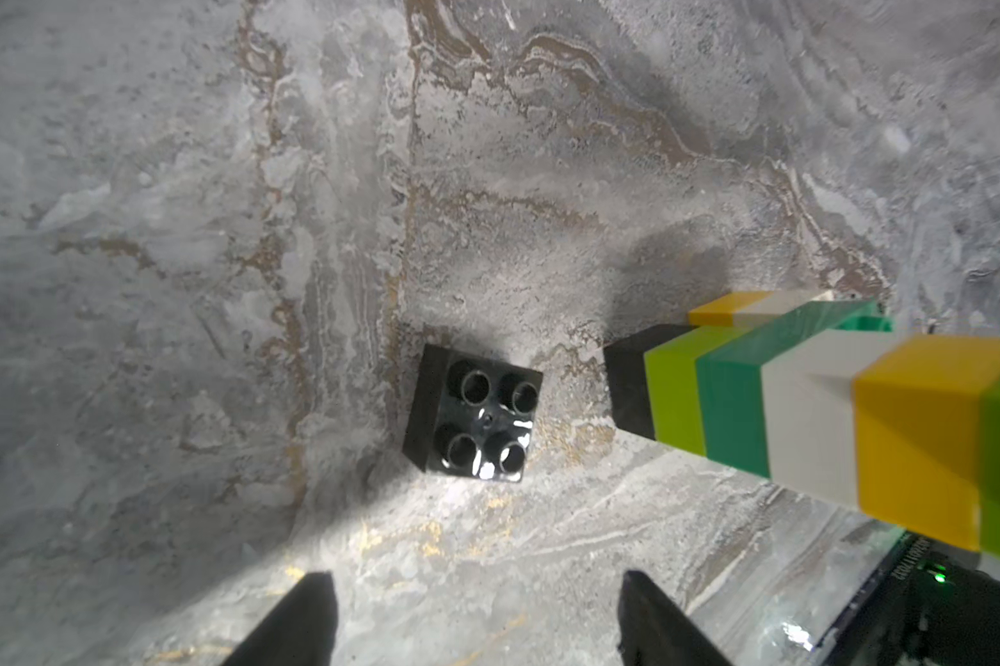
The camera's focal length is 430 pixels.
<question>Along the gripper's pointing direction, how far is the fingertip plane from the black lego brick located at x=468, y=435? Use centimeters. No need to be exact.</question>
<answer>3 centimeters</answer>
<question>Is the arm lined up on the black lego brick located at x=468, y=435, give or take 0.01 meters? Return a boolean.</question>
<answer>false</answer>
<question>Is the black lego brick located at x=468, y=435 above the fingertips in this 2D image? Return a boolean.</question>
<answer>true</answer>
